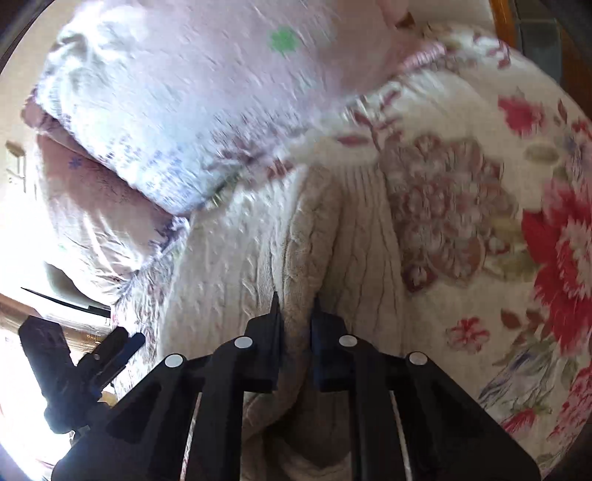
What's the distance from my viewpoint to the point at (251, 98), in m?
approx. 0.171 m

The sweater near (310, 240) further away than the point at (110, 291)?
no

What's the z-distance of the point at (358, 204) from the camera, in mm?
approx. 165 mm

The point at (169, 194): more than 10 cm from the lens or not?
yes

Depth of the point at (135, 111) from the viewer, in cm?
approx. 15.5 cm

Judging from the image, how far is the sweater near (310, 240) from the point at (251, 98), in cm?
approx. 14.2 cm

